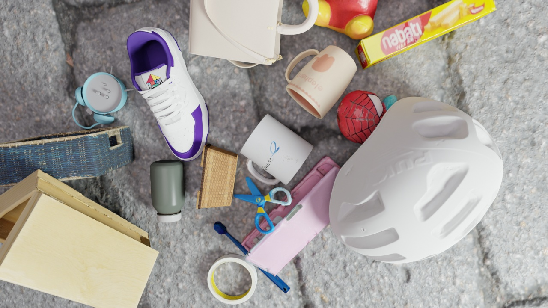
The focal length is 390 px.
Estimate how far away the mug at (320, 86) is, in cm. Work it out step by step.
Edge pixels: (342, 49), (298, 104)
True size parallel to the image plane ≈ 12.0 cm
Size in the image = √((342 - 298)² + (104 - 49)²) = 70 px
Distance = focal length × true size / size in the image = 390 × 12.0 / 70 = 66.9 cm
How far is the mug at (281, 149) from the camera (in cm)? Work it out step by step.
Edge pixels: (249, 136), (298, 171)
True size parallel to the image plane ≈ 10.5 cm
Size in the image = √((298 - 249)² + (171 - 136)²) = 60 px
Distance = focal length × true size / size in the image = 390 × 10.5 / 60 = 68.2 cm
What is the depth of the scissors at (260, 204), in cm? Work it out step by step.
Edge pixels: (245, 177), (289, 205)
True size parallel to the image plane ≈ 9.2 cm
Size in the image = √((289 - 245)² + (205 - 177)²) = 52 px
Distance = focal length × true size / size in the image = 390 × 9.2 / 52 = 69.0 cm
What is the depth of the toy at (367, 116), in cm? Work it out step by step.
Edge pixels: (392, 95), (355, 142)
True size parallel to the image plane ≈ 10.4 cm
Size in the image = √((392 - 355)² + (142 - 95)²) = 60 px
Distance = focal length × true size / size in the image = 390 × 10.4 / 60 = 67.6 cm
